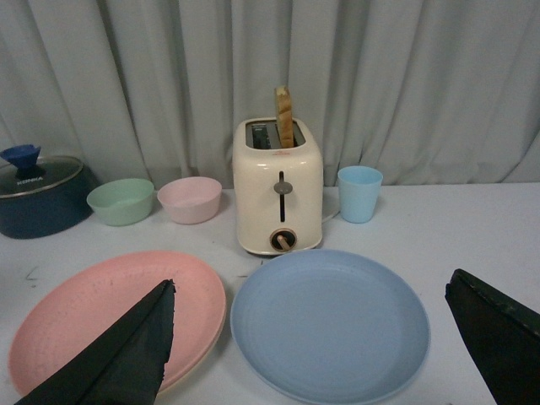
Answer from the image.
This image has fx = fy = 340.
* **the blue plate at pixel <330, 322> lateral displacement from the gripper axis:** Right 6 cm
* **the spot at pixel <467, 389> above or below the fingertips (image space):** Below
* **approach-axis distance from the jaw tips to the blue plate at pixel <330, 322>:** 20 cm
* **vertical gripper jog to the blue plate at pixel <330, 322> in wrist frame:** Down 25 cm
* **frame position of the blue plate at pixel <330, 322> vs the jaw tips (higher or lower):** Lower
